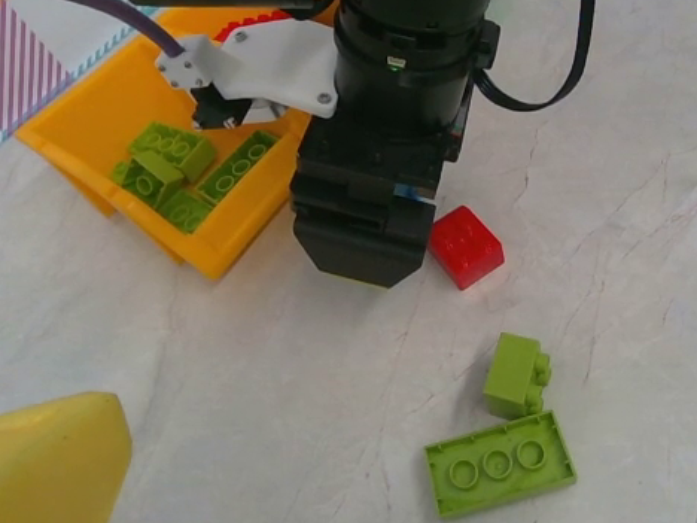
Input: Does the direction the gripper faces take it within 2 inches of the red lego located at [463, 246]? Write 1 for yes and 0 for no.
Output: 0
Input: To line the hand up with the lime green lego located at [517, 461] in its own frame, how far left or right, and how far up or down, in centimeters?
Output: Right: 4.7 centimeters; down: 15.0 centimeters
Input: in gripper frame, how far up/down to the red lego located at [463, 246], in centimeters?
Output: Down: 9.5 centimeters
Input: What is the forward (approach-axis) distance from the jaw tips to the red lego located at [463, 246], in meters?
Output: 0.219 meters
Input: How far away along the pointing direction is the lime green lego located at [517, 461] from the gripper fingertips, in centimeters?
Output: 11.9 centimeters
